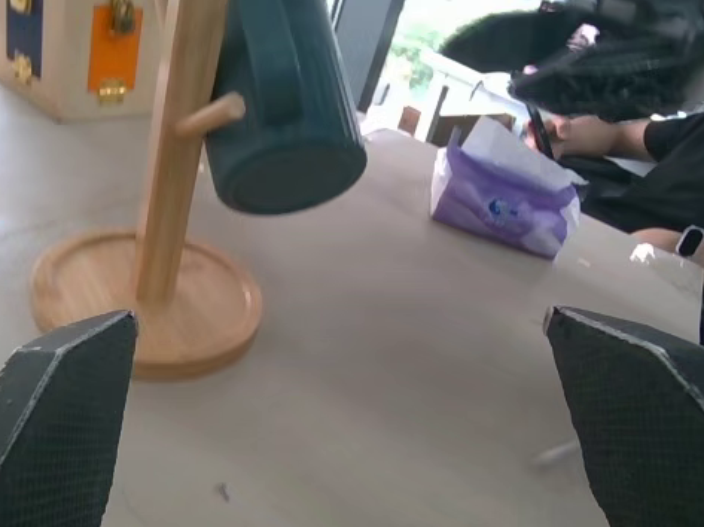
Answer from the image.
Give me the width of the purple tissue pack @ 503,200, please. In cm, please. 8.6 cm.
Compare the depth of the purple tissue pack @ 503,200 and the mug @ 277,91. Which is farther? The purple tissue pack.
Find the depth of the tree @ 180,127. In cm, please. 25.1 cm.
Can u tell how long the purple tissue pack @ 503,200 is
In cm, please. 13.3 cm.
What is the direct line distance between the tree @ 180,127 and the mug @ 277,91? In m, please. 0.047 m.
